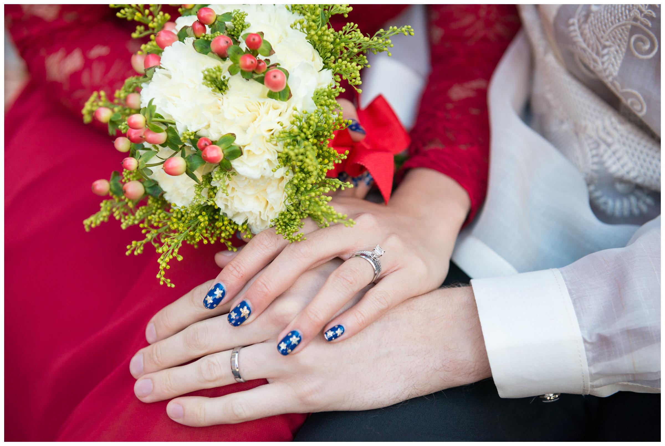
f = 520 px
Tell me the distance between the camera and the dark trousers. -> 13.5 in.
I'd like to know how much farther the red ribbon bow near x=373, y=145 is than the white shirt cuff near x=532, y=334 from where the camera is. -> 2.6 in.
is pixel x=196, y=103 nearer to camera compared to pixel x=243, y=280 -> Yep.
Quick one: depth of the bridal bouquet? -> 10.8 in.
How far off is pixel x=422, y=335 from whoever took this picture? -> 13.2 in.
How much distance lies between the white shirt cuff near x=532, y=334 and the dark trousers near x=494, y=415, point to point? -> 2.7 in.
Between the red ribbon bow near x=373, y=145 and pixel x=422, y=335, how far is it? -> 5.4 in.
